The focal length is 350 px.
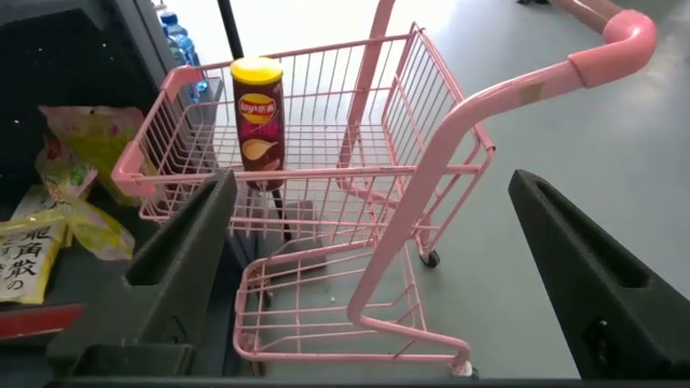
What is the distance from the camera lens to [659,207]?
1.208 metres

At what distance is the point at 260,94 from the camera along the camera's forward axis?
0.411 meters

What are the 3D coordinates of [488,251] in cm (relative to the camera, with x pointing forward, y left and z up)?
(104.7, -43.1, -17.2)

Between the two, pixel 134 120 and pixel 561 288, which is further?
pixel 134 120

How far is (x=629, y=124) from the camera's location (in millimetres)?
1503

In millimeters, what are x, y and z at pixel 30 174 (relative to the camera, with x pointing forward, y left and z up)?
(635, 573, 37)

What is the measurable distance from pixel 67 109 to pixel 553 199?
632 millimetres

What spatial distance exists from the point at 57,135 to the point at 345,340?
2.367 ft

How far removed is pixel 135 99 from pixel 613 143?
5.507 feet

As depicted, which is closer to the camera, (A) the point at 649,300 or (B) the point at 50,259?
(A) the point at 649,300

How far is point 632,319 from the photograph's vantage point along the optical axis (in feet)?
0.225

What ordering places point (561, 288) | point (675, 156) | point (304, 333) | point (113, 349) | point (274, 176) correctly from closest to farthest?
point (113, 349), point (561, 288), point (274, 176), point (304, 333), point (675, 156)

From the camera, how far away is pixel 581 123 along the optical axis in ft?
4.982

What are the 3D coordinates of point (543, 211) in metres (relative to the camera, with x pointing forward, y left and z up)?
(0.100, -0.057, -0.005)

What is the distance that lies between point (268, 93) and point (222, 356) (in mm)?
639

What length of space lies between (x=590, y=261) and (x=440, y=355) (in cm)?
78.0

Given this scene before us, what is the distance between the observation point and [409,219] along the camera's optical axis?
39.2cm

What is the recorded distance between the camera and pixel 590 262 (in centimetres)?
8.2

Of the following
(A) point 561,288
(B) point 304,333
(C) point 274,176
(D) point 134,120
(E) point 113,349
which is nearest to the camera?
(E) point 113,349

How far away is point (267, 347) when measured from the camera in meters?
0.842

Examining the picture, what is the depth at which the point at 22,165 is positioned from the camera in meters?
0.621

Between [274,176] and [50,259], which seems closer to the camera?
[274,176]

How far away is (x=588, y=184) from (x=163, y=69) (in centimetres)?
139.8
